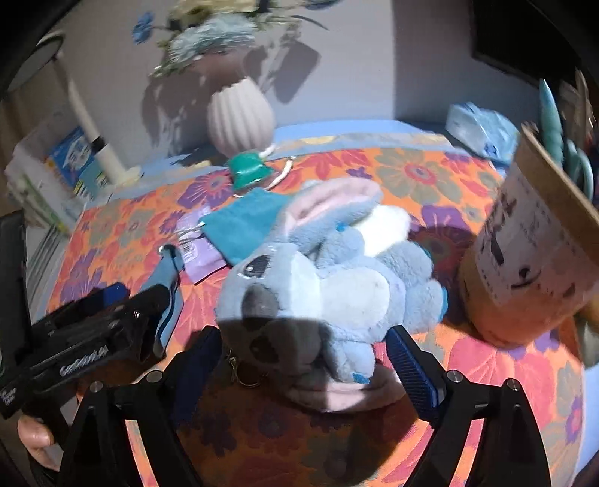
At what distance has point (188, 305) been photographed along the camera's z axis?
0.177 meters

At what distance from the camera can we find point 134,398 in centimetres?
5.4

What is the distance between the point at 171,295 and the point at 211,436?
116mm

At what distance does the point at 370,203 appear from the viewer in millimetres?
135

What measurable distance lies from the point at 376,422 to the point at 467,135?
36.5cm

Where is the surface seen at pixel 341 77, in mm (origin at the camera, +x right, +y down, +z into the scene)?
(65, -314, 287)

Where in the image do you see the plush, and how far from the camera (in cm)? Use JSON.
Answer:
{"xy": [330, 277], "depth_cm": 11.4}

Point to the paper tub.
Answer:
(532, 255)

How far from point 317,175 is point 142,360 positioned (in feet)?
0.820

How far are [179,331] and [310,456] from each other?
0.136 meters

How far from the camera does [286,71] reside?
11.13 inches

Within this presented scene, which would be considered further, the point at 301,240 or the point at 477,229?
the point at 477,229

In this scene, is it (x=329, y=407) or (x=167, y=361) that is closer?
(x=329, y=407)

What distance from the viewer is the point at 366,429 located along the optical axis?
0.353 ft

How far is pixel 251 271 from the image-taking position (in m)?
0.117

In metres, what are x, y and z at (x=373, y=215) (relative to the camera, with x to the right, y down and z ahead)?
(0.045, -0.032, 0.140)

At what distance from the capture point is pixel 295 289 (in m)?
0.106

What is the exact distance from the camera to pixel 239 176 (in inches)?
9.21

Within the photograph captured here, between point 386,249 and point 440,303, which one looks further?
point 386,249
